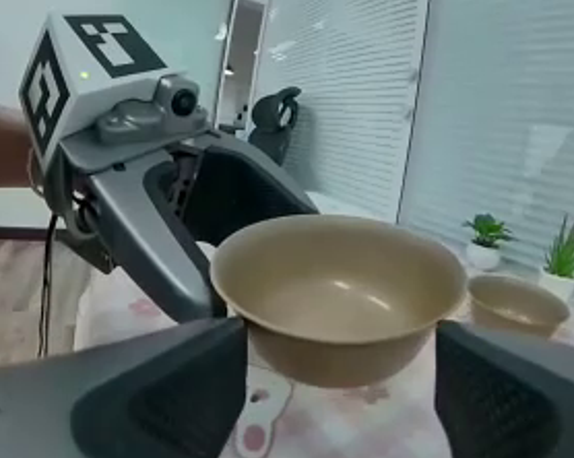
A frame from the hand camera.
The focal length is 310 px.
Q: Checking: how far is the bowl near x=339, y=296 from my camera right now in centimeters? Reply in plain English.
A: The depth is 14.4 centimetres.
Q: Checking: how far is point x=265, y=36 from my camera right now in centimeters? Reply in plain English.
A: The depth is 147.2 centimetres.
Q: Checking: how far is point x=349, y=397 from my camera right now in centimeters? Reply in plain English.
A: The depth is 23.8 centimetres.
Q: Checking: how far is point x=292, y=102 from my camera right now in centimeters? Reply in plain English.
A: The depth is 112.5 centimetres.
